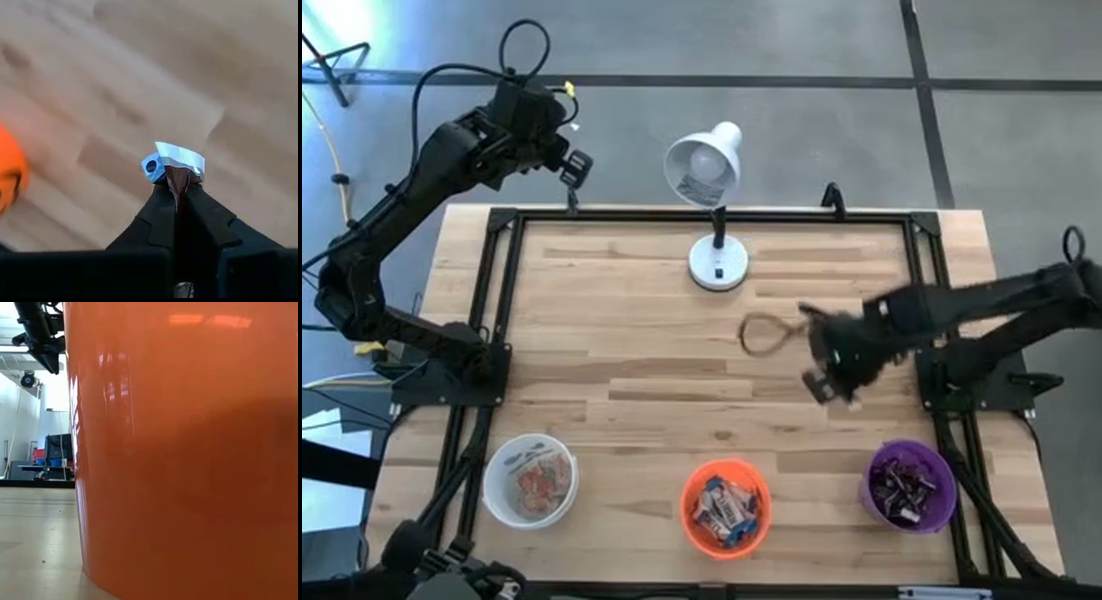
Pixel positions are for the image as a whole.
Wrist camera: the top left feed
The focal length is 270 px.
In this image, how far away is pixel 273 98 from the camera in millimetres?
223

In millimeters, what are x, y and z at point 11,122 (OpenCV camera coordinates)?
(-153, -29, 301)

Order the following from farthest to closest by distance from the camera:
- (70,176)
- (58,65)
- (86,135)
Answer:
(70,176), (86,135), (58,65)

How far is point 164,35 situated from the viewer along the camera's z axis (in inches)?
8.94

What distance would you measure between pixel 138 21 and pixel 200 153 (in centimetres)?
13.0

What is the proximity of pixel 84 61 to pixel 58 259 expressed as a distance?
0.24m

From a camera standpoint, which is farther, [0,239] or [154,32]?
[0,239]

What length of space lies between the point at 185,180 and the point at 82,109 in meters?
0.20

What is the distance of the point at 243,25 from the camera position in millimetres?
209

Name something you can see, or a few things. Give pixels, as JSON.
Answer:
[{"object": "silver candy", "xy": [176, 160]}]

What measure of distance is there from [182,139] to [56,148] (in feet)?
0.46

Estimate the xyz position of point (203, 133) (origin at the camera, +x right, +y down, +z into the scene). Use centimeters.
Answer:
(5.1, -1.5, 24.9)

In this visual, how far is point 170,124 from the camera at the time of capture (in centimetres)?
25.4

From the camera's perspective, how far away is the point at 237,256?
0.176ft

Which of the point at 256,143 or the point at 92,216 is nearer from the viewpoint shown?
the point at 256,143

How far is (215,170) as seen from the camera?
0.26 m

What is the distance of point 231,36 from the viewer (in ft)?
0.70

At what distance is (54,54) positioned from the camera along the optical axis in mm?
259
